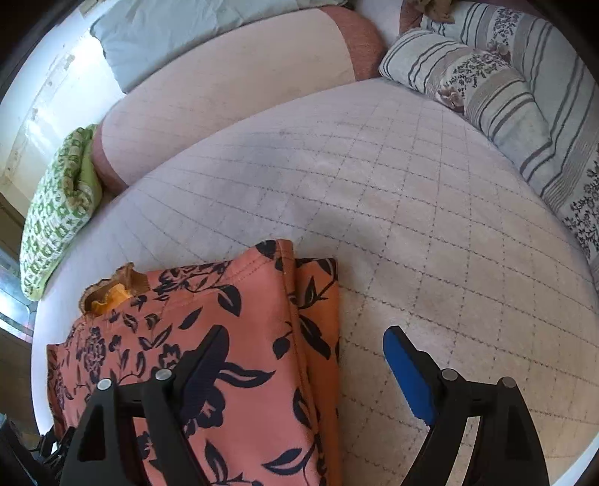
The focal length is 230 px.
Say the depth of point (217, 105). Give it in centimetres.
Looks like 39.0 centimetres.
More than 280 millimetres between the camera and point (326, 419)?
No
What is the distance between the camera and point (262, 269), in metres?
It's about 0.164 metres away.
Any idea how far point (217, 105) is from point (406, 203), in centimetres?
My estimate is 44.6 centimetres.
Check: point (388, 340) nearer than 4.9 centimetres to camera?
No
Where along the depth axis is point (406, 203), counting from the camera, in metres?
It's about 0.199 metres away.
